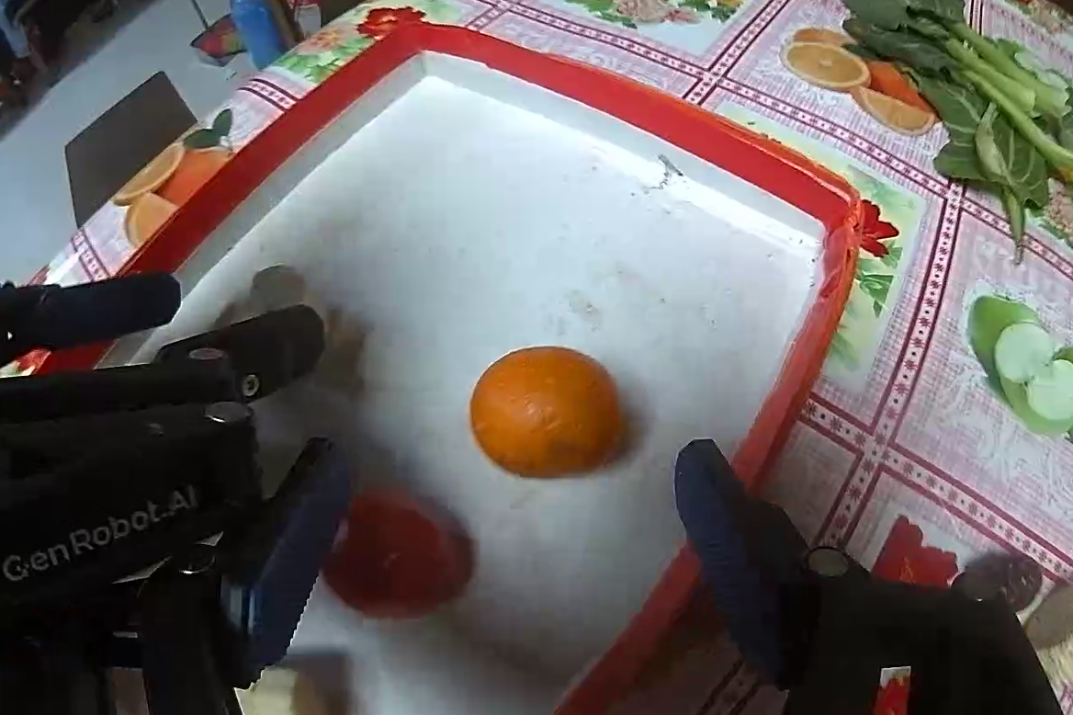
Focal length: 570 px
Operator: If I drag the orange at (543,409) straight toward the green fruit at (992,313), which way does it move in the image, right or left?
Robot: right
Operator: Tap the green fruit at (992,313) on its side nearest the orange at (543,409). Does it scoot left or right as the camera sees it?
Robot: right
